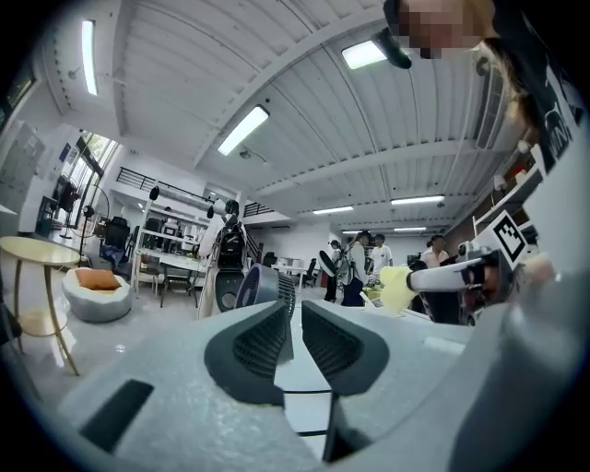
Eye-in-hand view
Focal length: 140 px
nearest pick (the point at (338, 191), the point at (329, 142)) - The point at (329, 142)
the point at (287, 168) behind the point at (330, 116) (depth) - 1.4 metres
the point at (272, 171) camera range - 3.1 metres
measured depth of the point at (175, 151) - 2.4 metres
